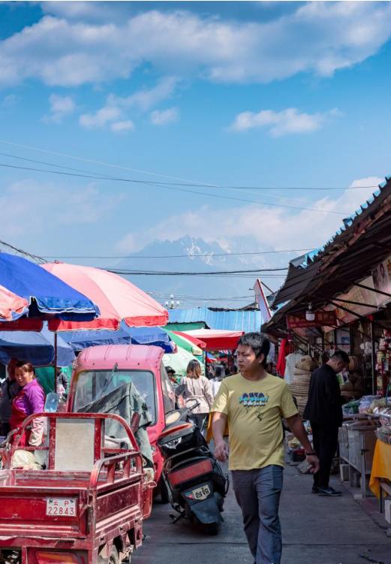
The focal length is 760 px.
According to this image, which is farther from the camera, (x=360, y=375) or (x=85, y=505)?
(x=360, y=375)

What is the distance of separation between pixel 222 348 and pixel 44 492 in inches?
1112

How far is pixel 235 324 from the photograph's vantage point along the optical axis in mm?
47188

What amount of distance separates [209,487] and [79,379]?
2970 mm

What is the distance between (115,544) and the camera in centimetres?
637

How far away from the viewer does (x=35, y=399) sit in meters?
9.53

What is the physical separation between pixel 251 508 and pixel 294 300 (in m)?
7.27

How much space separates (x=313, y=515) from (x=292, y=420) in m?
4.27

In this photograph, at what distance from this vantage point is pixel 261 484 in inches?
236

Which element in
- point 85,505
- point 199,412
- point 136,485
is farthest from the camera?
point 199,412

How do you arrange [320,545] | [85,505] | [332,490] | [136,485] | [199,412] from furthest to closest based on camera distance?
1. [199,412]
2. [332,490]
3. [320,545]
4. [136,485]
5. [85,505]

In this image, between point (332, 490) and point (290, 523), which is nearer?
point (290, 523)

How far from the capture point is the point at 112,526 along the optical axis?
19.7 feet

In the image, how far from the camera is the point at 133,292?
542 inches

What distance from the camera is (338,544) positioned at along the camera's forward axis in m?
8.23

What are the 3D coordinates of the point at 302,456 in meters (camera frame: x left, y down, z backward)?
(-2.13, 3.49, -15.13)

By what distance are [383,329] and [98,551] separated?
8925mm

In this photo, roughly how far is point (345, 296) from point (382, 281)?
3.93m

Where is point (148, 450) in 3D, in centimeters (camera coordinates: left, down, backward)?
(55, 195, -882)

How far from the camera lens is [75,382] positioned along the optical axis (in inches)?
437

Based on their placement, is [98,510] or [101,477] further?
[101,477]

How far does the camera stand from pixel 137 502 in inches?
275

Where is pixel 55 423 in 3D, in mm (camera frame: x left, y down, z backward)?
(1368, 1375, -7395)
